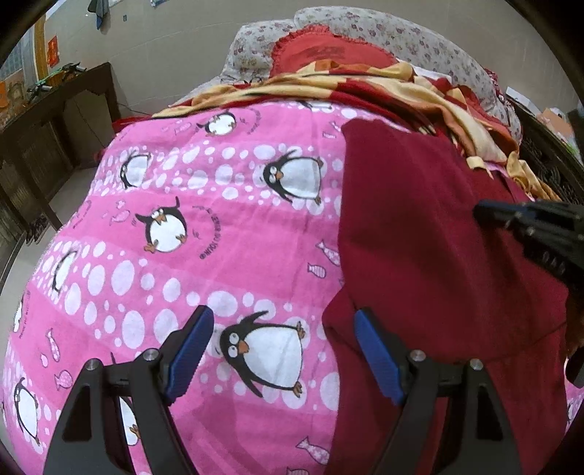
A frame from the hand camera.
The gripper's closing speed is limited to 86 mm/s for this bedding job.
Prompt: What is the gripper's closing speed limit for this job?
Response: The gripper's closing speed limit is 86 mm/s.

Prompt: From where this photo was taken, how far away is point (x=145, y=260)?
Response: 5.4 inches.

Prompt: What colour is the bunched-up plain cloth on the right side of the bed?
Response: The bunched-up plain cloth is dark red.

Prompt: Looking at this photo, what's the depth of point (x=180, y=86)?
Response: 36.5 inches.

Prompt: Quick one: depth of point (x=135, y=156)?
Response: 8.2 inches.

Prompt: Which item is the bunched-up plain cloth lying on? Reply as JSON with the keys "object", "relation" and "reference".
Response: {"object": "bunched-up plain cloth", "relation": "on", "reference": "bed"}

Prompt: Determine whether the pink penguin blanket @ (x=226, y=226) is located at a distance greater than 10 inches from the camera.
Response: No.

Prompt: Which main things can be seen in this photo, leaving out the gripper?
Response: The photo shows a bed, a patterned sheet with penguins, a plain bunched-up cloth, a striped blanket, a pillow and a wall.

